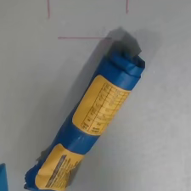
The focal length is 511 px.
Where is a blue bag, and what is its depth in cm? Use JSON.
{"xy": [89, 124], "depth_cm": 43.2}
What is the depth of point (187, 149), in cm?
48.5
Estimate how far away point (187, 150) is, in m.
0.486
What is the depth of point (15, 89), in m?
0.455
